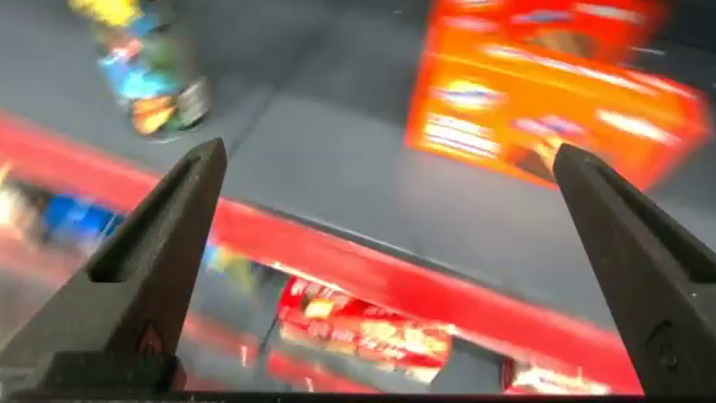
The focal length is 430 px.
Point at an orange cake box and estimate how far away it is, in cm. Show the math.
Pixel: (331, 322)
Edges: (279, 305), (448, 357)
Apparent span = √((448 - 279)² + (357 - 305)²) = 177 px
Actual span ≈ 22.4 cm
Depth = focal length · actual span / apparent span = 430 · 22.4 / 177 = 54.4 cm
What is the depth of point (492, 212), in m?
0.338
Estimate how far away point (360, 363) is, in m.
0.624
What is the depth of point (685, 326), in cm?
7.4
